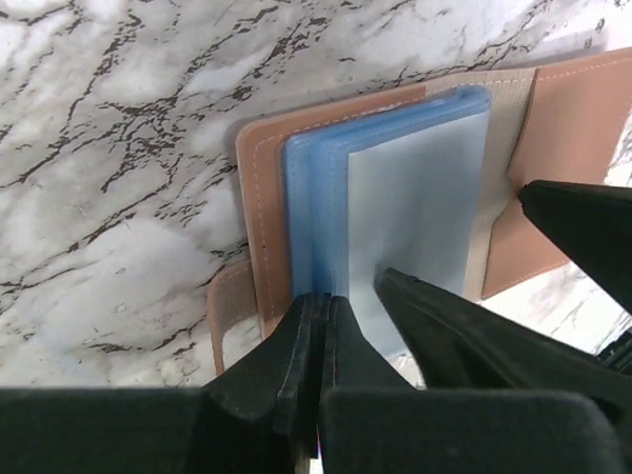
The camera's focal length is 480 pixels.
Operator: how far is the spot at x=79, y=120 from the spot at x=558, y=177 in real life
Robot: 7.0 inches.
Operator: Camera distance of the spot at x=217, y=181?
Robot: 4.9 inches.
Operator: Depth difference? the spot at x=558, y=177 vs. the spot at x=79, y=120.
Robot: 3.7 inches.
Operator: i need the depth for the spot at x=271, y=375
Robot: 3.3 inches.
